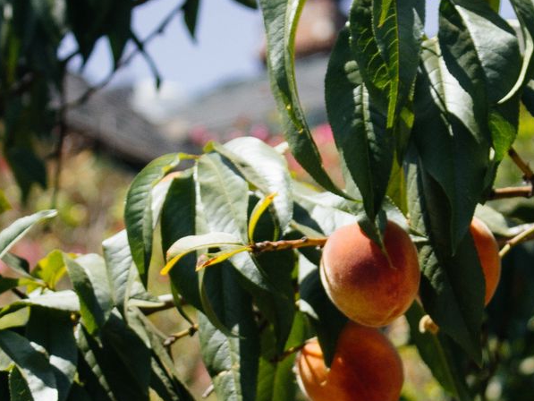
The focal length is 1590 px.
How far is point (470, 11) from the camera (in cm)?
87.0
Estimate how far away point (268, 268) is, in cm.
90.1
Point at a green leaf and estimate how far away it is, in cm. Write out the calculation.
Location: (452, 131)
Edges: (445, 46), (461, 239)
Size in the image = √((461 − 445)² + (239 − 46)²) = 194 px
True size ≈ 10.2 cm
Distance = focal length × true size / size in the image = 1590 × 10.2 / 194 = 83.6 cm
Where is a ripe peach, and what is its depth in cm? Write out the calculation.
Location: (353, 378)
Edges: (297, 361), (401, 390)
Size in the image = √((401 − 297)² + (390 − 361)²) = 108 px
True size ≈ 6.8 cm
Distance = focal length × true size / size in the image = 1590 × 6.8 / 108 = 100.1 cm
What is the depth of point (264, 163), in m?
0.93
